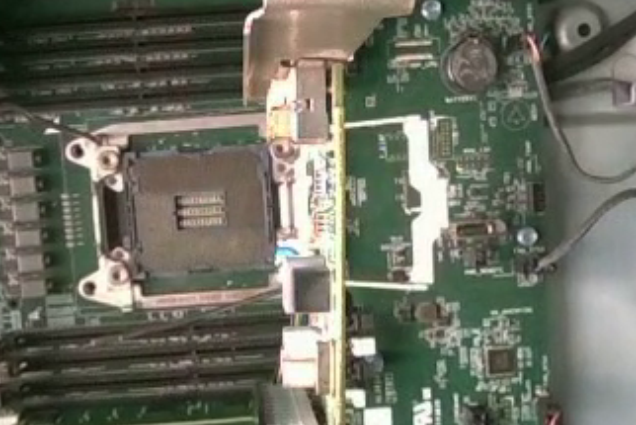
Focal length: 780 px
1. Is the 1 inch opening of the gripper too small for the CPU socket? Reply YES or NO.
YES
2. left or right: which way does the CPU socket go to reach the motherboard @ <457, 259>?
right
